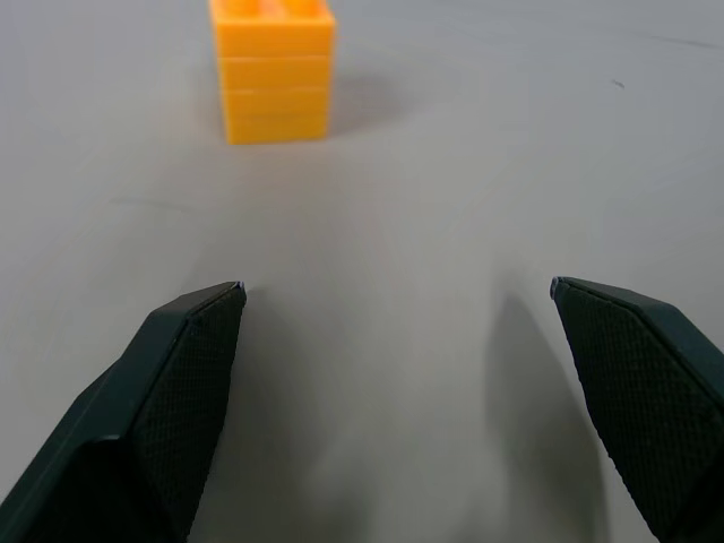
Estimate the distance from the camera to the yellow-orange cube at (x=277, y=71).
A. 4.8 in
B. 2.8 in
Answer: A
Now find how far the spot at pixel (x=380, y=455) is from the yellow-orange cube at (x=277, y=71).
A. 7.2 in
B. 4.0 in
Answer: B
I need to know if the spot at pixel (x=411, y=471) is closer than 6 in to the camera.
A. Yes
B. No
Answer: A
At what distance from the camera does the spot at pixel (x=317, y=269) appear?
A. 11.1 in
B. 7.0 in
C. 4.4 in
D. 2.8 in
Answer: C
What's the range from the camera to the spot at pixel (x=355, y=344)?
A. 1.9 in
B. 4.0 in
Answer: B
